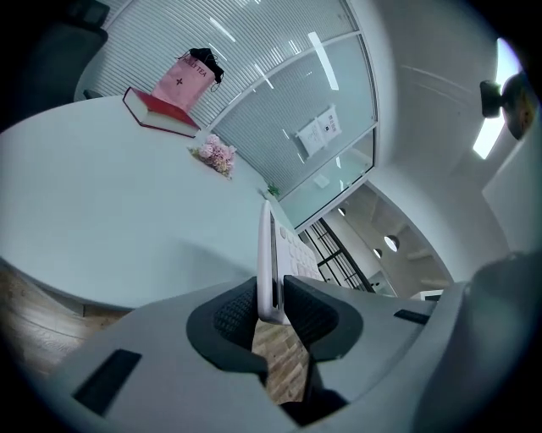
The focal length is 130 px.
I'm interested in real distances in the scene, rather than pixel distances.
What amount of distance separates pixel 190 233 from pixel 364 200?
5.919 metres

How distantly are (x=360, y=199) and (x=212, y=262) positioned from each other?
19.338ft

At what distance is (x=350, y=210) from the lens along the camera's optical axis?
511.8 centimetres

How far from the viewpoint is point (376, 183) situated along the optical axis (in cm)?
198.4

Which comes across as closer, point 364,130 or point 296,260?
point 296,260

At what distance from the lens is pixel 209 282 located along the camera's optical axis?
164 millimetres

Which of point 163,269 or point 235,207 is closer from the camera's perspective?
point 163,269

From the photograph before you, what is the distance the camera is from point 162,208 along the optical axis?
0.557 feet

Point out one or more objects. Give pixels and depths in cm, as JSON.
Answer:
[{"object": "calculator", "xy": [270, 254], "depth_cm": 11.1}]

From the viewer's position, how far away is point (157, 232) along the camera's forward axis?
143 millimetres

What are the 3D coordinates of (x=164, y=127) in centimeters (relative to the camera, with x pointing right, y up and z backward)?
(-33.6, 28.3, -28.5)

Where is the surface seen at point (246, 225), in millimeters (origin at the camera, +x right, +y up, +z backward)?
(-71, -26, -362)

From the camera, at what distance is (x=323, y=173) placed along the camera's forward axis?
172.2cm

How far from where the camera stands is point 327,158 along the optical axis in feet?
4.590

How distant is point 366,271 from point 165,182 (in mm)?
7198

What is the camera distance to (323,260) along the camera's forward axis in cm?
213.1

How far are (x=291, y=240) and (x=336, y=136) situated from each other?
1567mm

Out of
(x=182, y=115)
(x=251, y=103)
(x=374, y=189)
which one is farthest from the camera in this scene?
(x=374, y=189)
